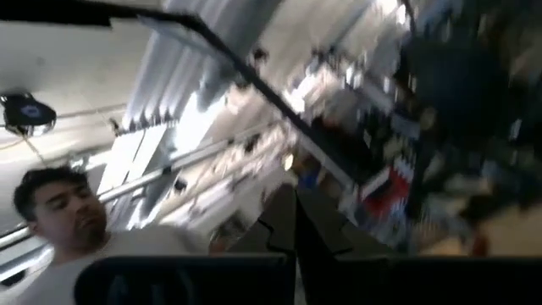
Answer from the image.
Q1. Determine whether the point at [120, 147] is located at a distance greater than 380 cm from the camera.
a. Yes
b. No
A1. b

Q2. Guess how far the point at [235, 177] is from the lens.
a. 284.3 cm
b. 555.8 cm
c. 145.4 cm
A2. b

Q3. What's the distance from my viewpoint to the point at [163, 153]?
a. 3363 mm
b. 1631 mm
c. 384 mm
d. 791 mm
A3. a

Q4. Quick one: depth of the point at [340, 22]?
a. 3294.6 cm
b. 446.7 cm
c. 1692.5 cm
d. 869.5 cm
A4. b

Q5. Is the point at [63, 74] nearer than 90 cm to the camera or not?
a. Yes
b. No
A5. b

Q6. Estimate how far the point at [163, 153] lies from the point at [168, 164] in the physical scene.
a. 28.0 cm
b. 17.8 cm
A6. a

